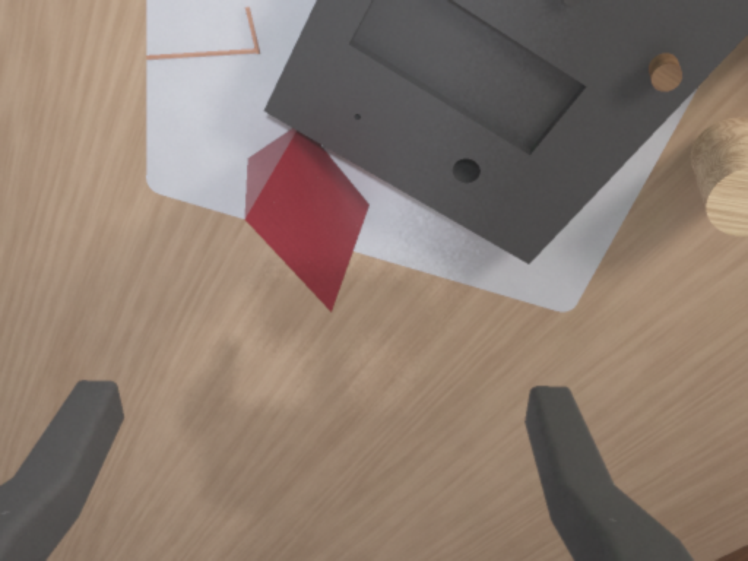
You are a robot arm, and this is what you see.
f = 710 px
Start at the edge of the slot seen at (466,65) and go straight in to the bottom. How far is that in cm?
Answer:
approx. 0.9 centimeters
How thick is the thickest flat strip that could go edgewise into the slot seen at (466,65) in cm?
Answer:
approx. 5.4 centimeters
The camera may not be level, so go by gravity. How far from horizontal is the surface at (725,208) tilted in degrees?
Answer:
approx. 0°
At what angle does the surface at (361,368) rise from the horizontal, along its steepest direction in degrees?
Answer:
approx. 0°
